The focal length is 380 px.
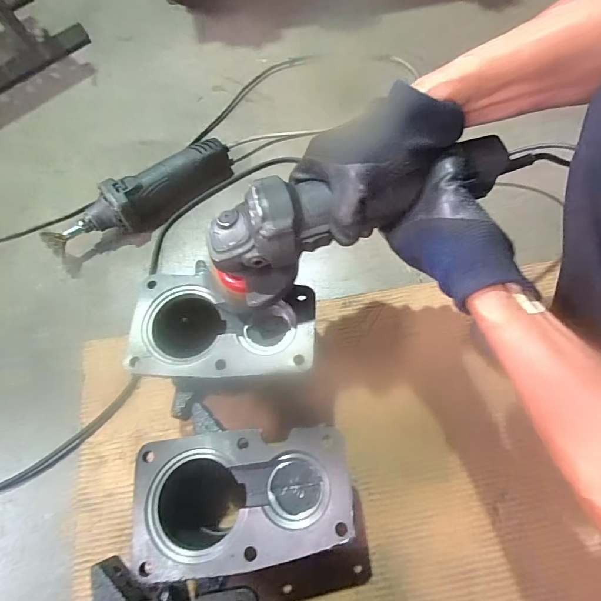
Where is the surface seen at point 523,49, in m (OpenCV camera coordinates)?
(0.154, -0.173, 0.264)

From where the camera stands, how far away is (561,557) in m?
0.414

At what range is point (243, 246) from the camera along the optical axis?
0.331 metres

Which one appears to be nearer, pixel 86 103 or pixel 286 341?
pixel 286 341

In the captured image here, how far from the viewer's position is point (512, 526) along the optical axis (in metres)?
0.429

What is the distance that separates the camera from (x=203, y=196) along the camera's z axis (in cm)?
60.4

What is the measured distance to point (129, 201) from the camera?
542mm

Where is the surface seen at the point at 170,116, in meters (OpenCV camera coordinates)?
(-0.239, -0.337, 0.702)

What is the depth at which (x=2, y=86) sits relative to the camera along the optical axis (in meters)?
0.727

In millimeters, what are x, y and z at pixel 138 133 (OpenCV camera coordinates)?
(-286, -295, 676)

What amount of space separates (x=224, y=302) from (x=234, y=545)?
0.721 feet

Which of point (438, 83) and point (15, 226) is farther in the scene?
point (15, 226)

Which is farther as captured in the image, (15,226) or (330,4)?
(330,4)

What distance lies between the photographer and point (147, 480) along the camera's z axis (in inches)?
13.26

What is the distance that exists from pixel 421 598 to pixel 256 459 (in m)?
0.250

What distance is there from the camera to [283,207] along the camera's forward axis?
31.6cm

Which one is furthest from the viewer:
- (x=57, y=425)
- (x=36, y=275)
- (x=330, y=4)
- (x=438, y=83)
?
(x=330, y=4)

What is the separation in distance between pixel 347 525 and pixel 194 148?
21.31 inches

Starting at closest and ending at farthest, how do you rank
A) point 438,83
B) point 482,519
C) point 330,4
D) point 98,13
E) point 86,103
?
point 438,83
point 482,519
point 86,103
point 98,13
point 330,4

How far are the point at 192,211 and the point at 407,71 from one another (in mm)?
497

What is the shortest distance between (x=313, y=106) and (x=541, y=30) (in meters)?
0.518

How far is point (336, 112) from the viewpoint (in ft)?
2.386

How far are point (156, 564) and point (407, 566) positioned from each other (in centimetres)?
26.7
